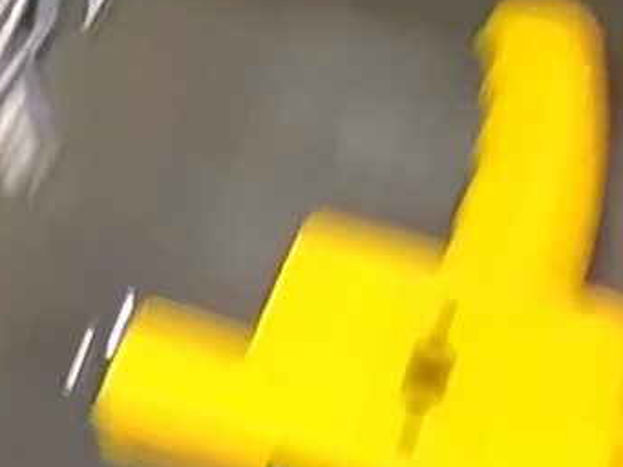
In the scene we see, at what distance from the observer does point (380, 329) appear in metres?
0.295

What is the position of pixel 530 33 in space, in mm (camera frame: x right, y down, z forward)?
(60, -55, 351)

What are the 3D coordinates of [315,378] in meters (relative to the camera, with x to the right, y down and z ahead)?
(0.001, 0.032, 0.291)

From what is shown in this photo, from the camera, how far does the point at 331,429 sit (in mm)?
285

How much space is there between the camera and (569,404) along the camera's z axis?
289 mm

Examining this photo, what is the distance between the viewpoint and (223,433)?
11.27 inches

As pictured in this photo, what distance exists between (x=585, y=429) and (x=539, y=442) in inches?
0.43

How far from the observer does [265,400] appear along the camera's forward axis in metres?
0.288

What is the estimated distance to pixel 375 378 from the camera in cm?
29.1

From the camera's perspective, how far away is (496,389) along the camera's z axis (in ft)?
0.955

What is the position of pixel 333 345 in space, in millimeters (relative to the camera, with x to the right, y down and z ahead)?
(5, 25, 294)

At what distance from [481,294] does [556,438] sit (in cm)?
3.9

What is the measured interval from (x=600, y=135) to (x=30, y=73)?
0.581ft

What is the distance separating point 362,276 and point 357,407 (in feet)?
0.105

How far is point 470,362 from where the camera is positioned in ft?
0.962

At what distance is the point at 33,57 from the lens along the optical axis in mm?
405

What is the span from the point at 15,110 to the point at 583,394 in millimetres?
199
